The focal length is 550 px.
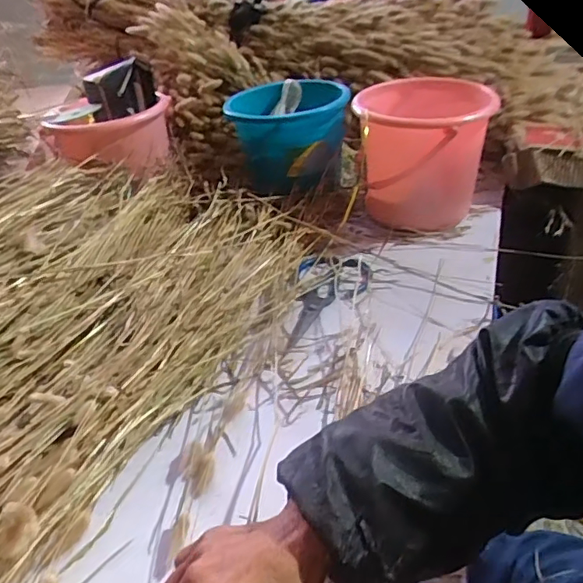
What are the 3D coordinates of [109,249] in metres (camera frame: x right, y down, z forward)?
(-0.260, -0.061, 0.787)

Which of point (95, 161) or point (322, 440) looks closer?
point (322, 440)

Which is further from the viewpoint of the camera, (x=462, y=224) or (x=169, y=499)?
(x=462, y=224)

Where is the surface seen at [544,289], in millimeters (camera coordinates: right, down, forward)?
(420, -3, 914)

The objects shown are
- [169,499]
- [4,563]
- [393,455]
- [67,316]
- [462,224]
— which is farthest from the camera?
[462,224]

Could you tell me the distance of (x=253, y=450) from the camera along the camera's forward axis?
56.7cm

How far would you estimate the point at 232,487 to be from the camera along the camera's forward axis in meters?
0.53

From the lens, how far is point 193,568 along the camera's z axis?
0.34 m

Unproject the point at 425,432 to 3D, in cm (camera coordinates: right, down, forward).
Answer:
(9.1, 9.5, 37.2)

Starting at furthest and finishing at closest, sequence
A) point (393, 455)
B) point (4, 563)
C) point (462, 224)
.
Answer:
point (462, 224) → point (4, 563) → point (393, 455)

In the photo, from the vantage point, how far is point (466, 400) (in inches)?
14.78

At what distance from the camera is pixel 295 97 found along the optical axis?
0.99m

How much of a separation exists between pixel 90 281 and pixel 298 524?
1.621ft

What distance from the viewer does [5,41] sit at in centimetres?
143.0

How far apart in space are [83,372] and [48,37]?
104.6cm

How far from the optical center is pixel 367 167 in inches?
33.35

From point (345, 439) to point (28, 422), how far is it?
14.12 inches

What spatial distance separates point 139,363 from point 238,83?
63.6cm

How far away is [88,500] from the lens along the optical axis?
20.32 inches

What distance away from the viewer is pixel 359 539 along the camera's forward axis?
13.56 inches

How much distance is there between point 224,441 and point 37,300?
312 millimetres

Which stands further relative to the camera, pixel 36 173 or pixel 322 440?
pixel 36 173

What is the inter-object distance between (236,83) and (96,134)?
0.987 feet
